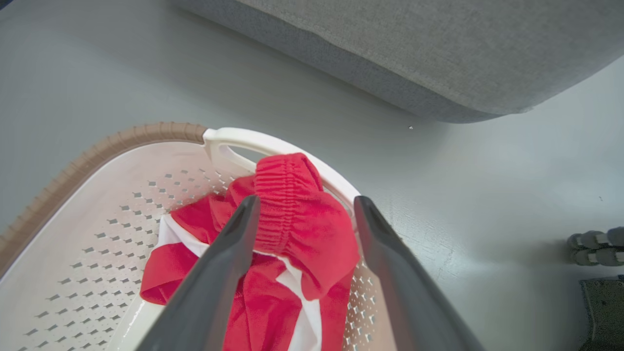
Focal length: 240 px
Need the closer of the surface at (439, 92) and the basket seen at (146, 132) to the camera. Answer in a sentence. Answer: The basket seen at (146, 132) is in front.
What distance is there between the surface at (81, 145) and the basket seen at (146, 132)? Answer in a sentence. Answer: I get 0.281 meters.
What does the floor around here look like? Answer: It is a smooth, plain grey floor.
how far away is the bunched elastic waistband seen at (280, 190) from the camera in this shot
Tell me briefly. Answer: Somewhere near 0.126 meters.
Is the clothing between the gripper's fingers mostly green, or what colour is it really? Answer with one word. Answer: Red
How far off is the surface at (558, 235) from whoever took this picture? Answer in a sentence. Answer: It's roughly 0.363 meters from the lens.
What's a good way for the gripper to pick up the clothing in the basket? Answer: Pinch a raised fold and lift gently
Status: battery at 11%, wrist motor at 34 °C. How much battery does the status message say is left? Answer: The status message says the battery is at 11%.
